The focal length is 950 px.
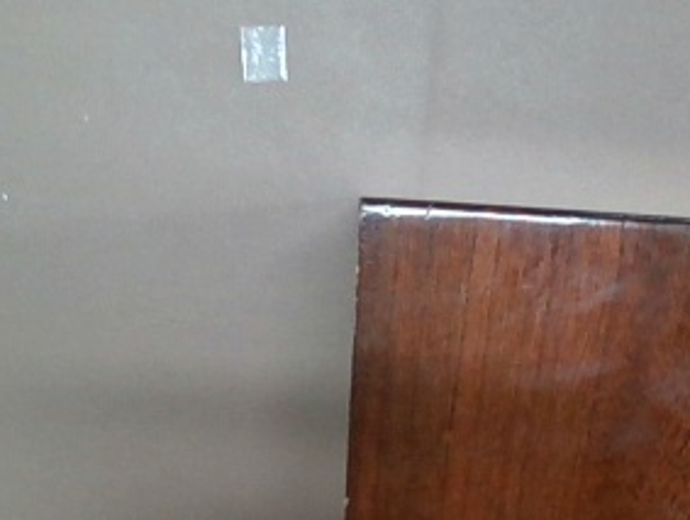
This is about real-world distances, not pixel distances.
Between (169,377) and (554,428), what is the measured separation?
278 millimetres

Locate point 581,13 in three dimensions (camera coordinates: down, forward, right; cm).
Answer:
(-13.7, 54.4, 13.4)

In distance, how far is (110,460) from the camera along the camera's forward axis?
0.561 m

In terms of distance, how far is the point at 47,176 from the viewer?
0.552 m

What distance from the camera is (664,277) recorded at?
344 millimetres

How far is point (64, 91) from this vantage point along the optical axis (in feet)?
1.803

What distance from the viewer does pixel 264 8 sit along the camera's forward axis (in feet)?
1.790

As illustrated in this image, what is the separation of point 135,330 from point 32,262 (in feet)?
0.224

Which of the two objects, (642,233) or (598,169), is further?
(598,169)

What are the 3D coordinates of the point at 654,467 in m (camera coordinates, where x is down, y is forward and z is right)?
(0.079, 0.347, 0.118)

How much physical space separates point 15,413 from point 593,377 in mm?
360

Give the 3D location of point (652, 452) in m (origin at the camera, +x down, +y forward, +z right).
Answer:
(0.073, 0.347, 0.117)

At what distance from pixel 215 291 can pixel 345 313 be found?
0.248 ft

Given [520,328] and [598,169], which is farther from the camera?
[598,169]

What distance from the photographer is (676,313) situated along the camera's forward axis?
0.344 metres

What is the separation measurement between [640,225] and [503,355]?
0.225 ft

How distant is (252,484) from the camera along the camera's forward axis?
1.842ft

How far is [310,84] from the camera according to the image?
0.548 m

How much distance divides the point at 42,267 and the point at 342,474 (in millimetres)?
210

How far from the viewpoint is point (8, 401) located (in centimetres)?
56.0
